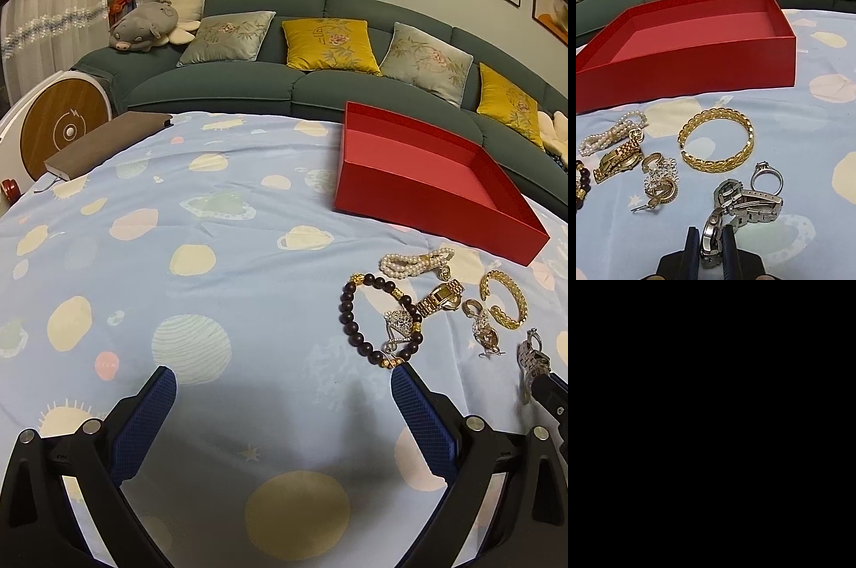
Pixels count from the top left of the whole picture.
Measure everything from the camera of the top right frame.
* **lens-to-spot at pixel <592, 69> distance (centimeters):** 21.2
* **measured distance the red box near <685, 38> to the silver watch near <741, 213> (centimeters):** 28.3
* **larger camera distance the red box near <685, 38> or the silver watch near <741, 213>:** red box
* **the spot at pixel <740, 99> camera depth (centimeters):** 21.2
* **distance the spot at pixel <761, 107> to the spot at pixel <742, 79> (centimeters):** 3.2
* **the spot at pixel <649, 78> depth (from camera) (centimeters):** 22.0
